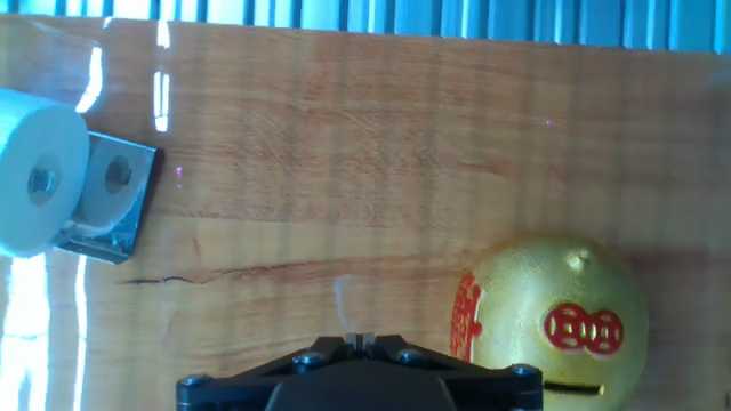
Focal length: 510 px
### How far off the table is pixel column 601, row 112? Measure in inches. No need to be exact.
0in

